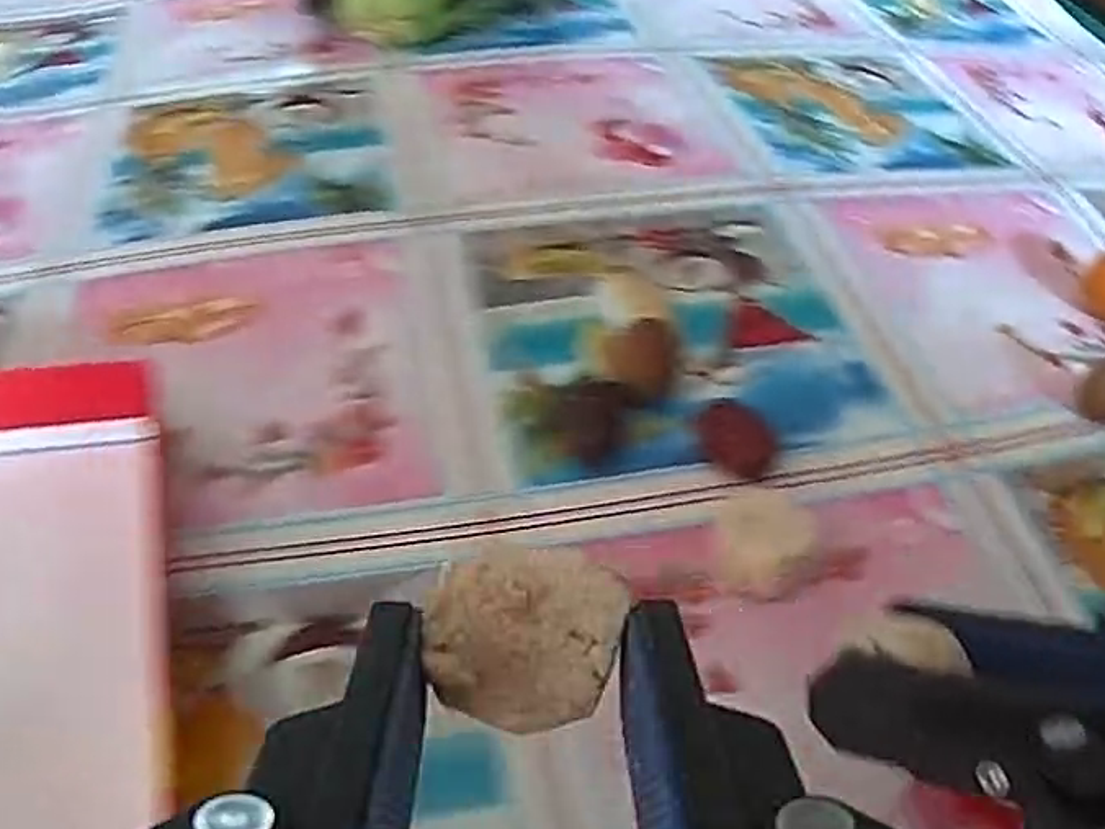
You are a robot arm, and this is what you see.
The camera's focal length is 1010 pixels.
Does the rough beige chunk at (522, 630) have a width larger than 1 cm?
[A] Yes [B] No
A
camera to the rough beige chunk at (522, 630) distance pls
[A] 3.3 cm [B] 11.5 cm [C] 6.1 cm
B
